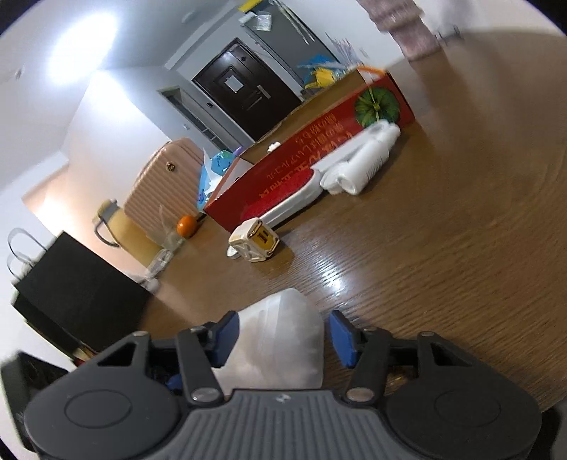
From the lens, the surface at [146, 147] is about 261.4 centimeters away.
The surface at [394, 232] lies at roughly 18.5 centimeters from the camera.
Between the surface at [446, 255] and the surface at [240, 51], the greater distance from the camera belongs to the surface at [240, 51].
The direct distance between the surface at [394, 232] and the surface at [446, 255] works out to 5.2 centimeters.
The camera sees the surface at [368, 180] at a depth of 24.5 centimeters.
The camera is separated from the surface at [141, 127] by 246.6 centimeters.
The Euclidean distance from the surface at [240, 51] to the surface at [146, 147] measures 268.6 centimeters.
